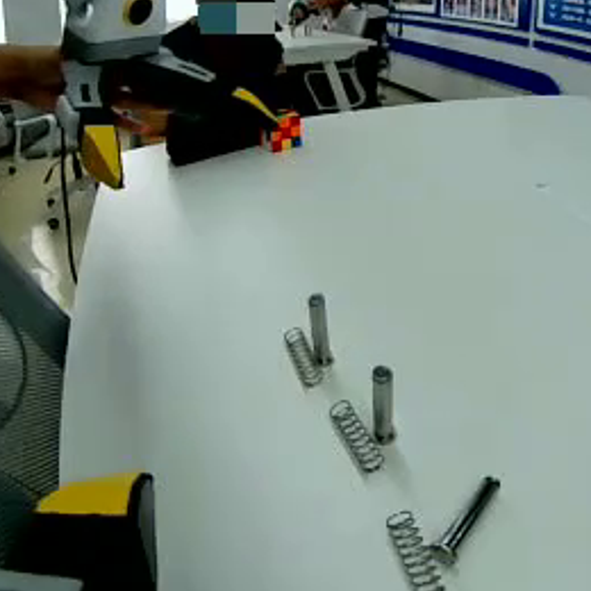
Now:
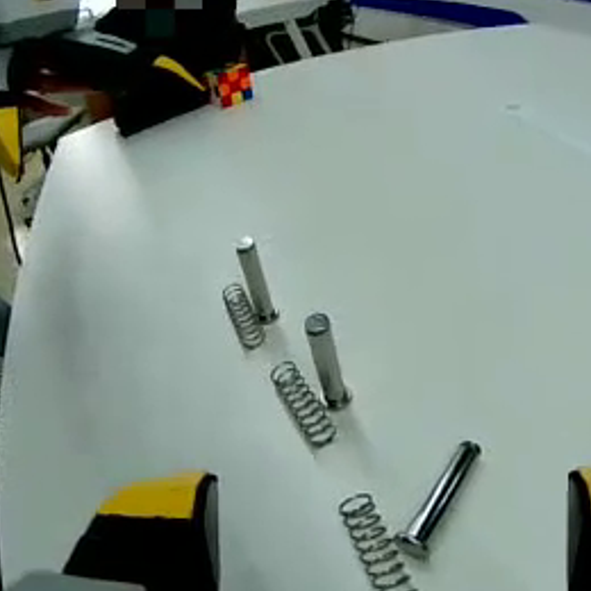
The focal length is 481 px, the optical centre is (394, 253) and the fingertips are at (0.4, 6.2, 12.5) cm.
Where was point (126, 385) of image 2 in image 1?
[192, 407]
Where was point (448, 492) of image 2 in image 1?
[473, 514]
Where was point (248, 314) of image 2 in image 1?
[308, 356]
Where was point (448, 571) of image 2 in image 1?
[471, 576]
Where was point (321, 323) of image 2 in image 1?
[385, 374]
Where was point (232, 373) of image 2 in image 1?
[292, 407]
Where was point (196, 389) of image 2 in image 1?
[259, 417]
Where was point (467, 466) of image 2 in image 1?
[488, 495]
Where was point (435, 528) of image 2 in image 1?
[462, 541]
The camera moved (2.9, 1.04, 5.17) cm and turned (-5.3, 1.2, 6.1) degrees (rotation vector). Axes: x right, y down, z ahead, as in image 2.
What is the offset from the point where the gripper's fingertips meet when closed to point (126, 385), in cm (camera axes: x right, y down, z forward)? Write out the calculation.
Match in image 1: (192, 407)
Lens distortion: too large to triangulate
Depth: about 25.2 cm
Right of the camera: about -16.3 cm
Down from the camera: about 8.0 cm
From the fingertips = (right, down, depth) - fingertips = (-16.3, 8.0, 25.2) - (0.4, 6.2, 12.5) = (-16.7, 1.8, 12.7) cm
If I closed now, would that point be between the fingertips? no
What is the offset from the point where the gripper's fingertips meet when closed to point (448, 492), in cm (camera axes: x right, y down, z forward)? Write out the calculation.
Match in image 1: (473, 514)
Lens distortion: too large to triangulate
Depth: about 18.7 cm
Right of the camera: about 2.3 cm
Down from the camera: about 10.2 cm
From the fingertips = (right, down, depth) - fingertips = (2.3, 10.2, 18.7) - (0.4, 6.2, 12.5) = (1.9, 4.0, 6.2) cm
If I closed now, would that point be between the fingertips? no
